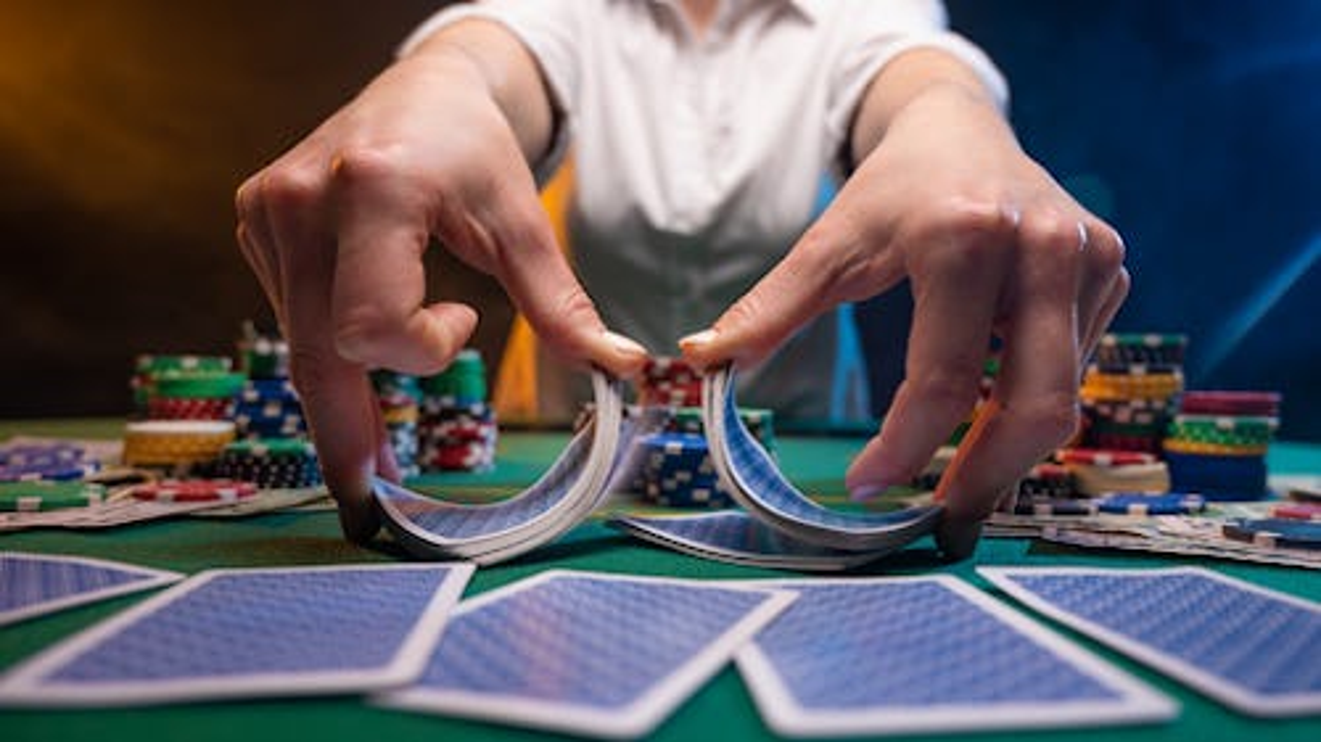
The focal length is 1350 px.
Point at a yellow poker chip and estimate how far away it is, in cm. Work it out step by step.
Location: (1211, 450)
Endpoints: (1163, 444), (1264, 452)
Apparent span = sqrt((1264 - 1163)**2 + (452 - 444)**2) = 101 px
Physical span ~ 3.7 cm
Distance from the camera = focal length * physical span / apparent span = 1350 * 3.7 / 101 = 49.5 cm
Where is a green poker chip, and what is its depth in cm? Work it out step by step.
Location: (199, 384)
Endpoints: (154, 389), (247, 378)
Apparent span = sqrt((247 - 154)**2 + (389 - 378)**2) = 94 px
Physical span ~ 3.9 cm
Distance from the camera = focal length * physical span / apparent span = 1350 * 3.9 / 94 = 56.0 cm
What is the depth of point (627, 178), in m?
0.69
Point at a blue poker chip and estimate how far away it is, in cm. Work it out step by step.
Location: (1153, 503)
Endpoints: (1097, 503), (1206, 503)
Apparent span = 1206 - 1097 = 109 px
Physical span ~ 3.4 cm
Distance from the camera = focal length * physical span / apparent span = 1350 * 3.4 / 109 = 42.1 cm
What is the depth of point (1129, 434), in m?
0.52
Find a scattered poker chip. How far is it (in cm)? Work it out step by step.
Location: (196, 489)
Endpoints: (133, 492), (254, 489)
Apparent span = sqrt((254 - 133)**2 + (492 - 489)**2) = 121 px
Physical span ~ 3.8 cm
Distance from the camera = focal length * physical span / apparent span = 1350 * 3.8 / 121 = 42.4 cm
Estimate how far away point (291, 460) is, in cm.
46.1
